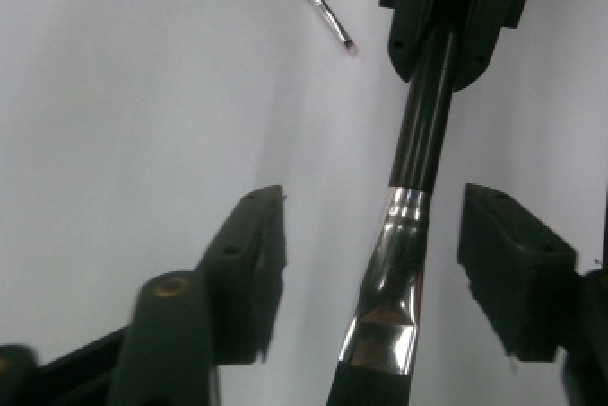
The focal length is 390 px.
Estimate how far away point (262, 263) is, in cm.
7.9
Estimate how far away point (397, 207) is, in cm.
9.8
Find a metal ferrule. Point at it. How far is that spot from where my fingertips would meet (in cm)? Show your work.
Where the fingertips would meet: pixel (369, 216), depth ≈ 11.4 cm
Metal ferrule: pixel (381, 335), depth ≈ 9.5 cm
Forward = object depth − fingertip depth = 9.5 − 11.4 = -1.9 cm
Right of the fingertips ≈ 0.2 cm
Down from the fingertips ≈ 2.8 cm
Straight-line distance = √(forward² + right² + down²) = √((-1.9)² + 0.2² + 2.8²) = 3.4 cm
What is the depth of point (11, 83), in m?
0.173
